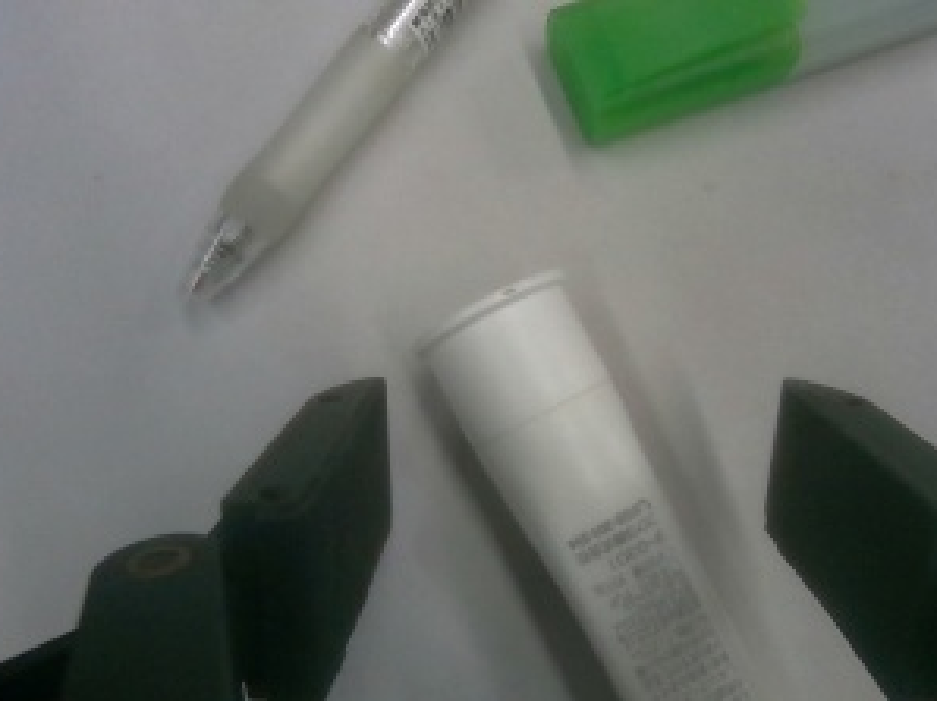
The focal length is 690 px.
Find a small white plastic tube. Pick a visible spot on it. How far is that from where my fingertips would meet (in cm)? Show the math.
Where the fingertips would meet: at (571, 417), depth ≈ 11.2 cm
Small white plastic tube: at (510, 353), depth ≈ 9.6 cm
Forward = object depth - fingertip depth = 9.6 - 11.2 = -1.6 cm
Right of the fingertips ≈ -1.0 cm
Down from the fingertips ≈ -1.0 cm
Total distance = √(forward² + right² + down²) = √((-1.6)² + (-1.0)² + (-1.0)²) = 2.1 cm
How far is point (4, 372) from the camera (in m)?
0.114
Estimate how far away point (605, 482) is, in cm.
9.6
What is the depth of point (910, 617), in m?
0.067
